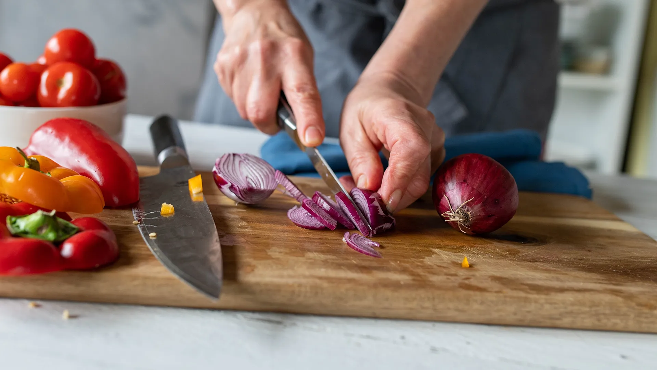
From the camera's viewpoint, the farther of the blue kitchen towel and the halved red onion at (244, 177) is the blue kitchen towel.
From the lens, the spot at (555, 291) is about 616 mm away.
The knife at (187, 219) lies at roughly 677 mm from the camera.
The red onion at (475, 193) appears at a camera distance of 699 mm.
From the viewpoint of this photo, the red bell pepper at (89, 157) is 726 mm away.
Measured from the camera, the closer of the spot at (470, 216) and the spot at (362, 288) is the spot at (362, 288).
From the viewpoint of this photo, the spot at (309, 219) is 702 mm away.
